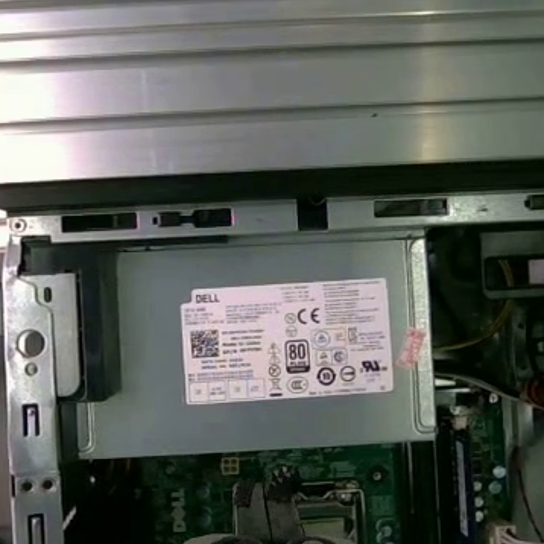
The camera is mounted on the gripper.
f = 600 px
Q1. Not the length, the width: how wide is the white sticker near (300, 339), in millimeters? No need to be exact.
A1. about 42 mm

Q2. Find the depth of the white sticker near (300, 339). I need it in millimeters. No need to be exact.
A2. about 223 mm

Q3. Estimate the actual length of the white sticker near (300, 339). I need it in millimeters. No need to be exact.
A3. about 77 mm

